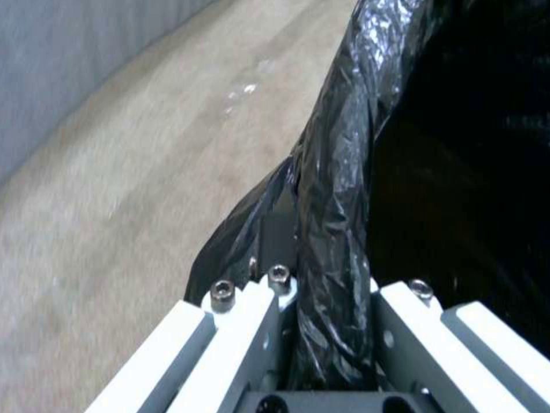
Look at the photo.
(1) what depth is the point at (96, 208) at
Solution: About 41.6 centimeters.
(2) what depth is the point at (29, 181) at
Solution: About 40.6 centimeters.
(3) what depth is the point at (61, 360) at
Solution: About 33.3 centimeters.
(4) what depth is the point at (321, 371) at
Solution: About 8.3 centimeters.
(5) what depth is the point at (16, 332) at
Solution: About 33.5 centimeters.
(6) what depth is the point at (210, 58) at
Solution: About 60.1 centimeters.
